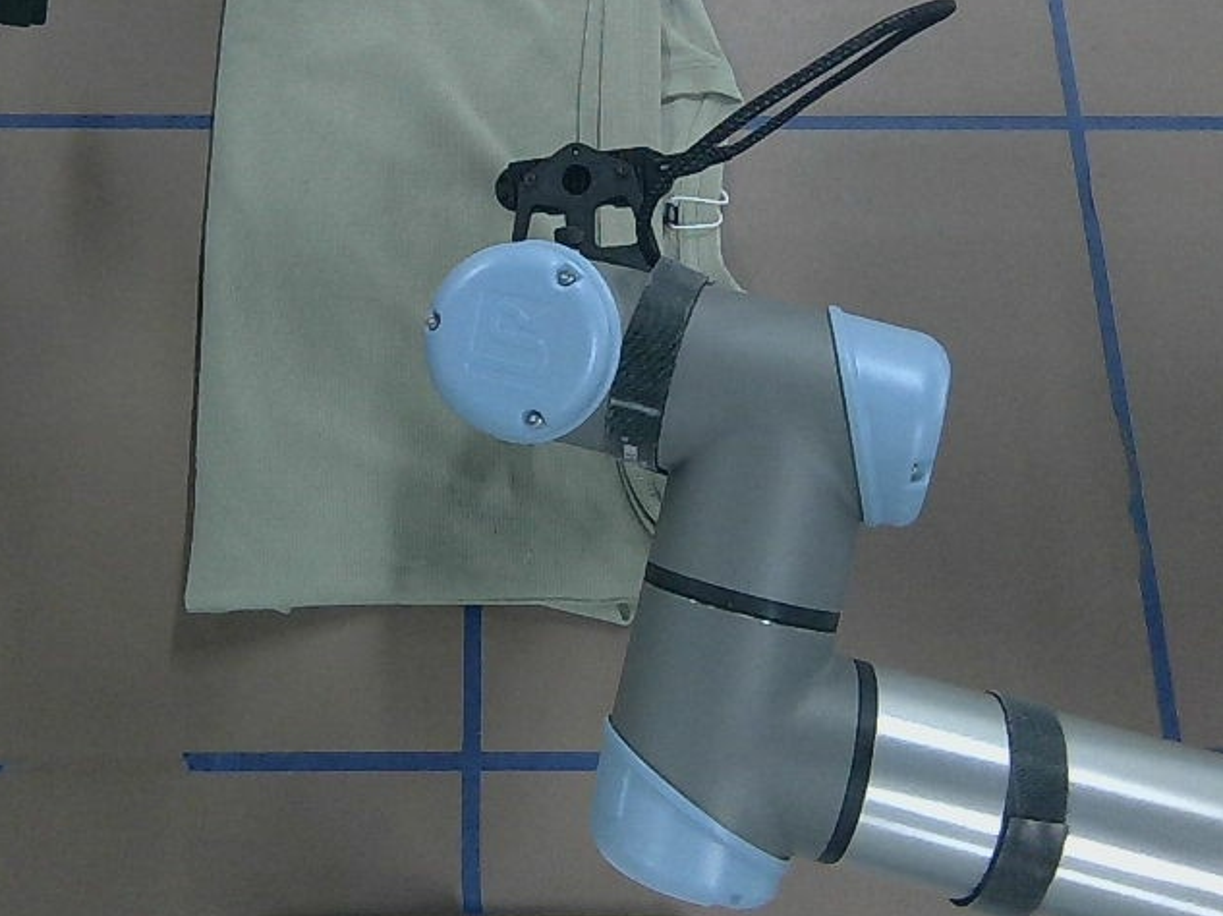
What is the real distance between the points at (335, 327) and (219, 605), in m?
0.180
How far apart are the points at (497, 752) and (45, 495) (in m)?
0.307
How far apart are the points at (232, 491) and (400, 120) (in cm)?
26.7
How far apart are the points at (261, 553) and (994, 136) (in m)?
0.543
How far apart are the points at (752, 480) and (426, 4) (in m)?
0.521
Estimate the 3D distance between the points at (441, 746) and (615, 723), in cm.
27.8
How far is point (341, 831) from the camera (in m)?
0.741
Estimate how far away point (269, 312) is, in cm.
83.6
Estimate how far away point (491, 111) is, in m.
0.892
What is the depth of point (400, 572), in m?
0.781
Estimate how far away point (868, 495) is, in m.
0.495
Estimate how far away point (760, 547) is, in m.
0.488
